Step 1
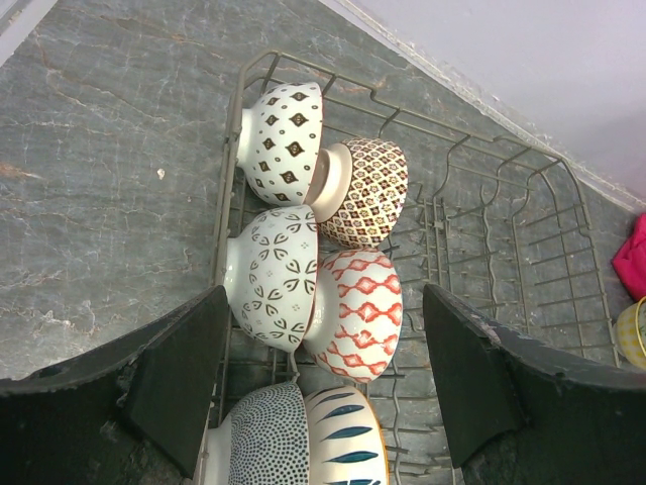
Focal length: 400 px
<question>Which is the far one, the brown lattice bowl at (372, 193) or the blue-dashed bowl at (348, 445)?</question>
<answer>brown lattice bowl</answer>
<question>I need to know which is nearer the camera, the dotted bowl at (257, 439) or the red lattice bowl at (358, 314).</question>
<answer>dotted bowl</answer>
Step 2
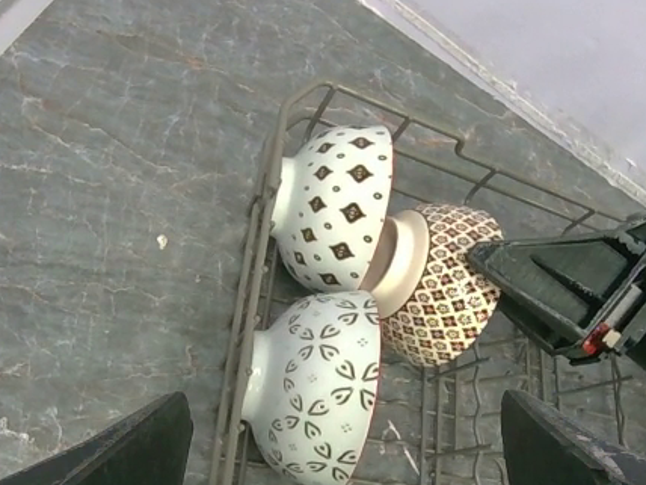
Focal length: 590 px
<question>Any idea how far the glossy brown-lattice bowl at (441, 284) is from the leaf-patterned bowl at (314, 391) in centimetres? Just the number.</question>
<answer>11.3</answer>
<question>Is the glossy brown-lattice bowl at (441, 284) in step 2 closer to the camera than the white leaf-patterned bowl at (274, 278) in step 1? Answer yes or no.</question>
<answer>No.</answer>
